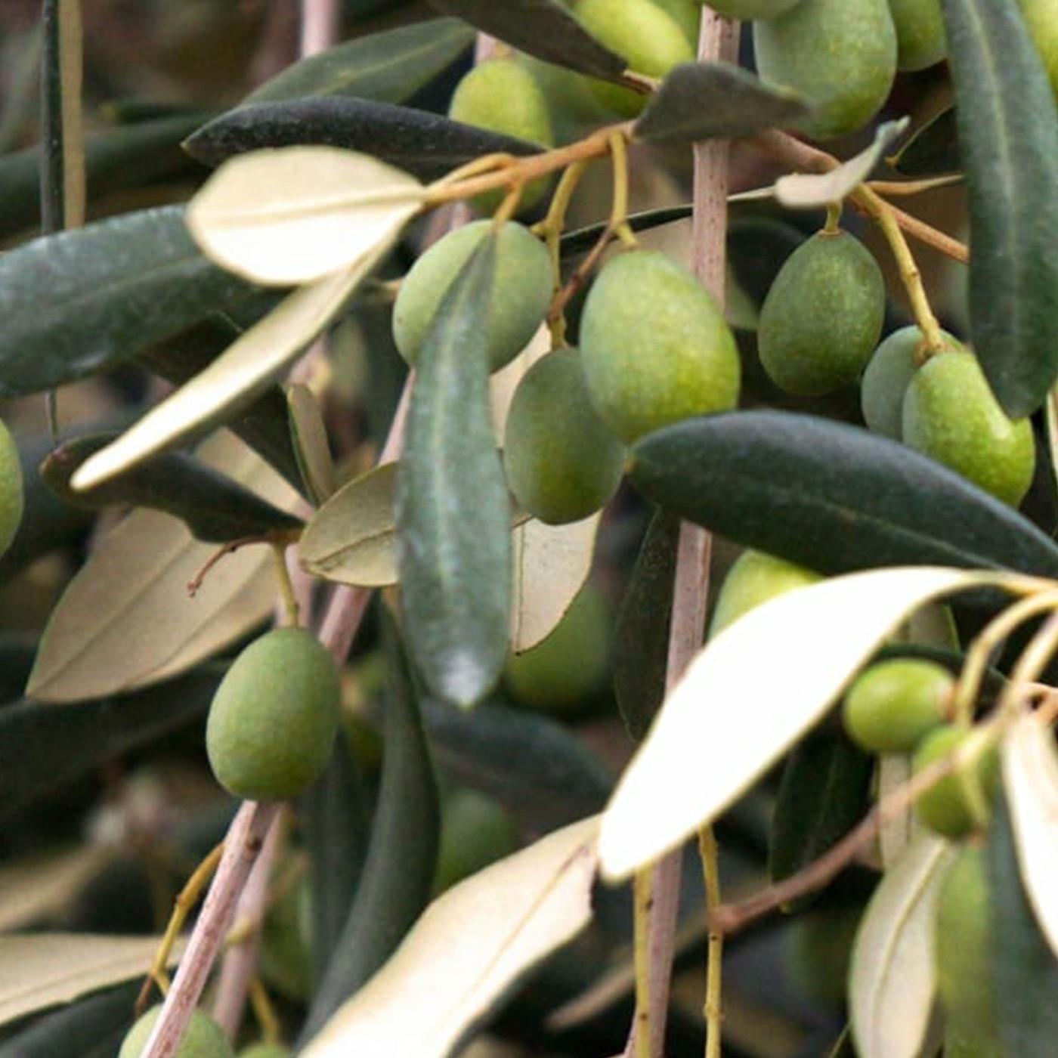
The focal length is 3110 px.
Would you say the green olive @ [655, 345] is wider than 35 mm?
a. Yes b. No
b.
What is the longest dimension of the narrow lanceolate leaf @ [454, 502]?
a. 31 mm b. 79 mm c. 19 mm d. 49 mm
d.
Planning a pinch grasp on the narrow lanceolate leaf @ [454, 502]: how wide is it? A rough figure will do.
12 mm
